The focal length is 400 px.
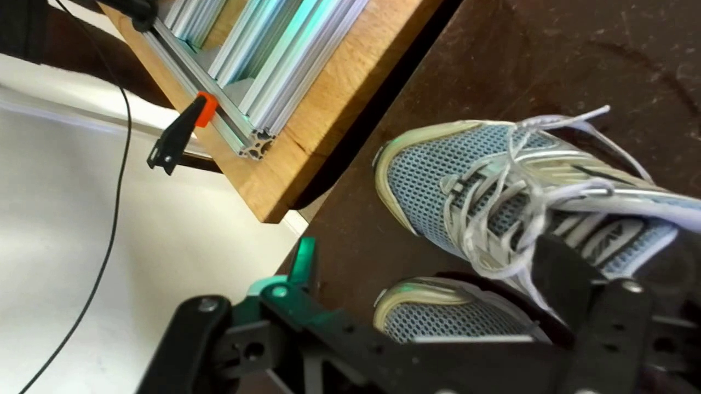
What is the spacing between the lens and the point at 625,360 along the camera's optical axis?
8.0cm

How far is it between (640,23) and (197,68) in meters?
0.436

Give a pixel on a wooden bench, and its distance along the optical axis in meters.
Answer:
(339, 87), 0.416 meters

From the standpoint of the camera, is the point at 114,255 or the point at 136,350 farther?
the point at 114,255

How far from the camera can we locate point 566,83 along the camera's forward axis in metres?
0.286

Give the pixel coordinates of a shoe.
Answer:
(493,191)

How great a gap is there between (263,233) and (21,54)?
2.398 ft

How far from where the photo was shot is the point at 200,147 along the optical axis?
0.519 m

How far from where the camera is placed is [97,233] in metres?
0.805

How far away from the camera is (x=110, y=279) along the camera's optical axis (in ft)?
2.393

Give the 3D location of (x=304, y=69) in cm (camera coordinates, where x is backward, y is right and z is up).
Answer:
(-41.7, -5.1, 13.5)

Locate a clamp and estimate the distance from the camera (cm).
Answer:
[178,131], 45.1 cm

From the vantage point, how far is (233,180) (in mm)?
488

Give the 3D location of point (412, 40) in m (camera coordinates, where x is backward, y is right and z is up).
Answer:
(-0.403, 0.059, 0.160)

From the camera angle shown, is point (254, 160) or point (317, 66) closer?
point (317, 66)

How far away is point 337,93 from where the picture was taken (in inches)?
16.41

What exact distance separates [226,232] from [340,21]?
2.614 feet

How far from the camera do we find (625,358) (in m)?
0.081

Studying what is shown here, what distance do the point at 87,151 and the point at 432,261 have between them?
1.014m

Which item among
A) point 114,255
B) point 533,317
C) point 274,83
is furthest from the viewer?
point 114,255
